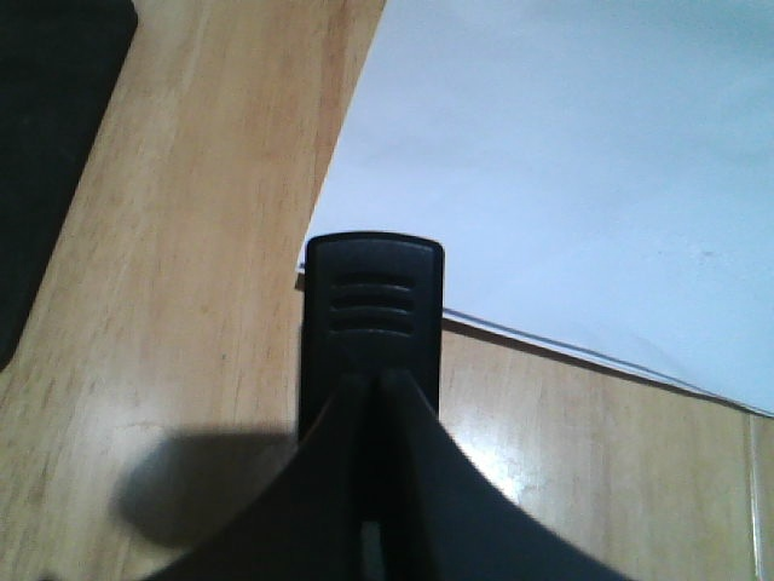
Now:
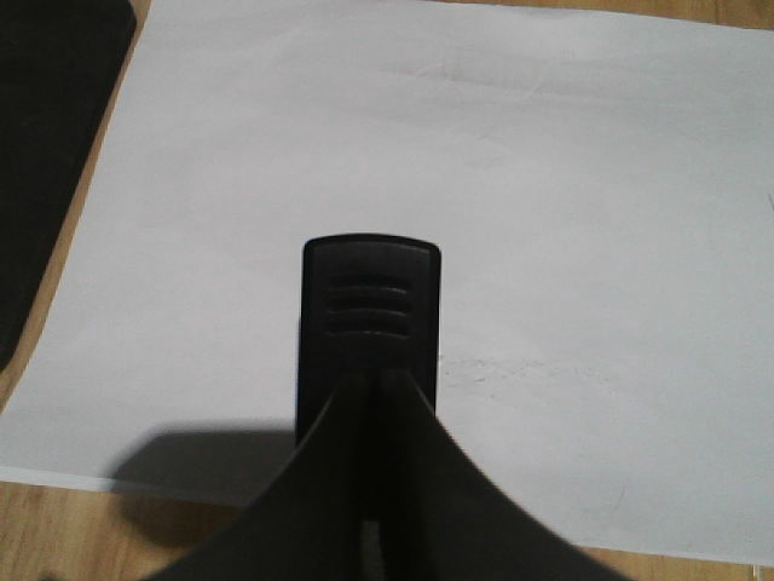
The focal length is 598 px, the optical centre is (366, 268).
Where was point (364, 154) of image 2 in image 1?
[366, 154]
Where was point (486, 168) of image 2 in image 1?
[488, 170]
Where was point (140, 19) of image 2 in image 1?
[143, 19]
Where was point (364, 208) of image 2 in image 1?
[366, 209]
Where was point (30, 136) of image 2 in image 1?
[31, 134]
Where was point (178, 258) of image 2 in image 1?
[179, 258]
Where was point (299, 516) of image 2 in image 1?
on the gripper
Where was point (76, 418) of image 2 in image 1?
[77, 418]
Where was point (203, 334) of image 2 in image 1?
[205, 334]
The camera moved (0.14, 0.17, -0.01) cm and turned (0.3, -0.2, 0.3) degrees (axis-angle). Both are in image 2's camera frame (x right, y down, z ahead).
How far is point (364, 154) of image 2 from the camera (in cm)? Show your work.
In image 1: (366, 154)
Lens distortion: small
Corrected for the turn = (366, 154) rotated by (-0.3, 0.2, -0.3) degrees = (367, 157)
Disparity in x = 367 - 364 = 3 px, too small to triangulate
Depth by eye: about 24.7 cm
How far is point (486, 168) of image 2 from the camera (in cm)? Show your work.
In image 1: (488, 170)
Lens distortion: small
Corrected for the turn = (488, 170) rotated by (-0.3, 0.2, -0.3) degrees = (490, 173)
Disparity in y = 173 - 168 = 5 px, too small to triangulate
Depth by eye: about 24.1 cm
